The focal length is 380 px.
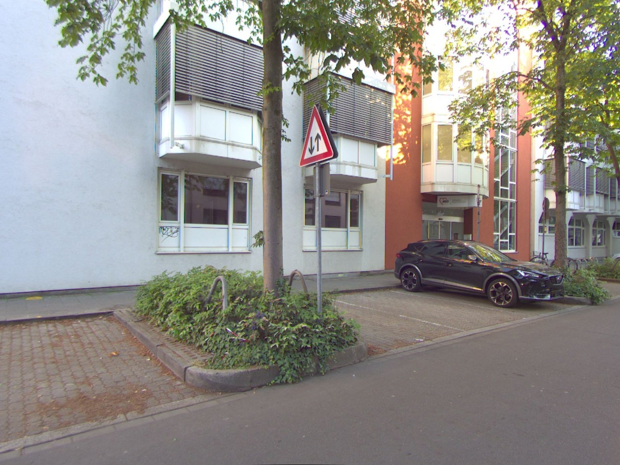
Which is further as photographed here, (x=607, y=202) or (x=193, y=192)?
(x=607, y=202)

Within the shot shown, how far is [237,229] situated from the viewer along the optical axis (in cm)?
1121

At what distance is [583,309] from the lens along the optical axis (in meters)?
8.75

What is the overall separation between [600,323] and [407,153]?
34.3 ft

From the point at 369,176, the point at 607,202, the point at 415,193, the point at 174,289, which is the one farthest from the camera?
the point at 607,202

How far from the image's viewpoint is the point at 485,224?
67.0 ft

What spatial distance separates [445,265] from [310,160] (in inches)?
263

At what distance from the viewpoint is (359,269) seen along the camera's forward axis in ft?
46.4

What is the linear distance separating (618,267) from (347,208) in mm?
11291

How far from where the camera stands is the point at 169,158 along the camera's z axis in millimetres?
9908

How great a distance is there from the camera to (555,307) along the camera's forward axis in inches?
356

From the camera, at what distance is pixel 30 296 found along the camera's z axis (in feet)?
25.8

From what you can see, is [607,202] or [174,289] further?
[607,202]

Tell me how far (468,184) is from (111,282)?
14.3 meters

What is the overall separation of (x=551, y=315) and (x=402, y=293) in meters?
3.46

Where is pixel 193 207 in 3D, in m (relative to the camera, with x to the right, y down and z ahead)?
(-5.59, -1.16, 18.17)

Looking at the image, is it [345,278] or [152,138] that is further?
[345,278]

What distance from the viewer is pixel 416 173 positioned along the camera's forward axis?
1676 cm

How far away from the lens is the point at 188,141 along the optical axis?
357 inches

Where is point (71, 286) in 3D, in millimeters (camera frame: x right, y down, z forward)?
(-5411, 1166, 8497)

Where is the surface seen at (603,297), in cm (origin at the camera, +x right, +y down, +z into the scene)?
(794, 170, 1052)

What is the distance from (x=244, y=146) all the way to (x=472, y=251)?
6555 mm

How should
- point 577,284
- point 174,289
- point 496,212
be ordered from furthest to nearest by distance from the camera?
point 496,212 → point 577,284 → point 174,289
